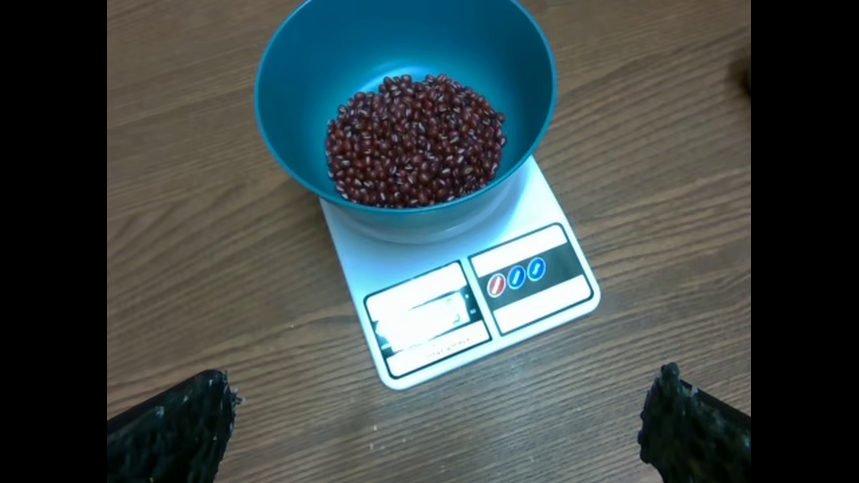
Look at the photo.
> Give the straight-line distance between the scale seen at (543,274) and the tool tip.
20.2 centimeters
